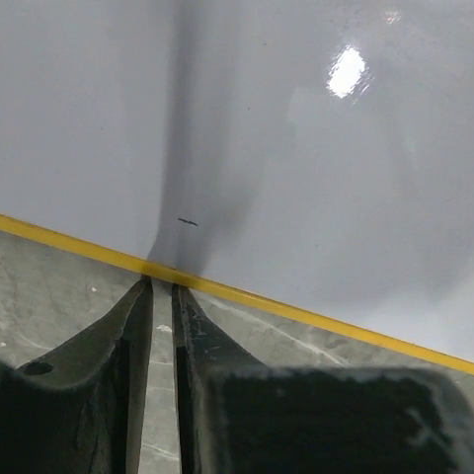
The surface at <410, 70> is 0 mm above the work surface.
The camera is 95 mm above the work surface.
